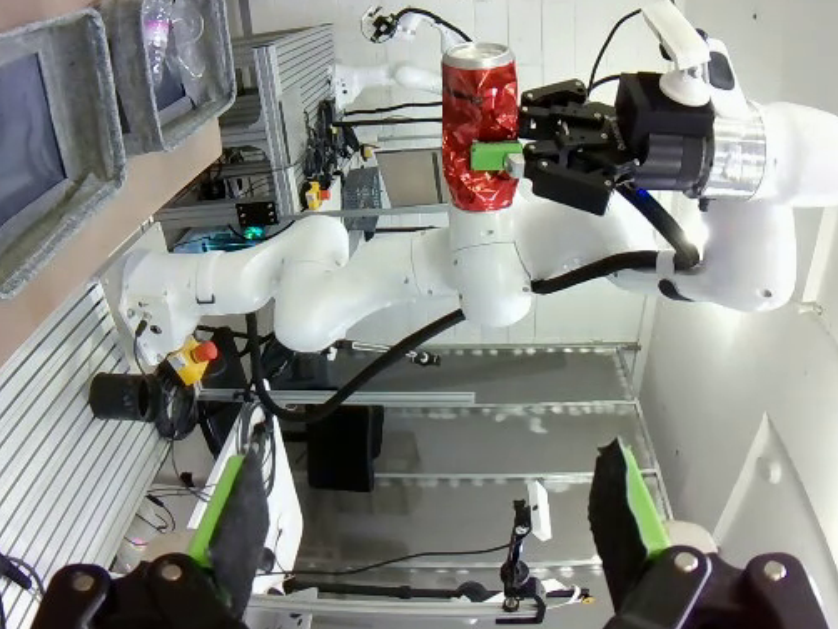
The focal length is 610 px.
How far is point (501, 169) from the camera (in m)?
0.438
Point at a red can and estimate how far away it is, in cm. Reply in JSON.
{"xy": [479, 109], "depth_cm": 41.4}
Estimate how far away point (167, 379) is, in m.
1.142
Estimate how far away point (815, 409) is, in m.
1.812
